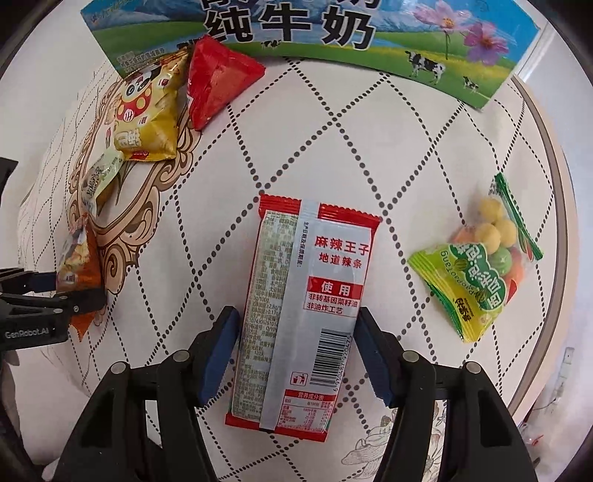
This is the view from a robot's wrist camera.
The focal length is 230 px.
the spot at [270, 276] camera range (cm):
10.4
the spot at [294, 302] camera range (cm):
10.3
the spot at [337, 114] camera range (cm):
11.7
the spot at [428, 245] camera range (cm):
10.8
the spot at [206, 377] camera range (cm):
6.5
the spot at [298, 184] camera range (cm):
11.3
